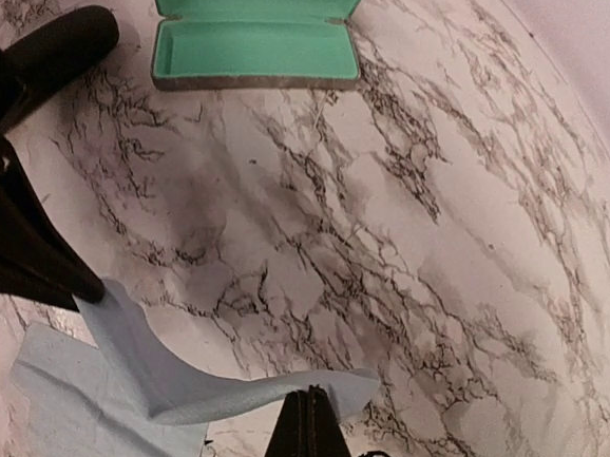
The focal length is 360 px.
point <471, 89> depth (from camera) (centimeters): 31.8
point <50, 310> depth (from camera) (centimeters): 19.2
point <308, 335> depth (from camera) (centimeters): 22.5
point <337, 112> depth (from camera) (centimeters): 27.4
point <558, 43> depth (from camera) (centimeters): 37.8
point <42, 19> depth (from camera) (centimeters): 24.3
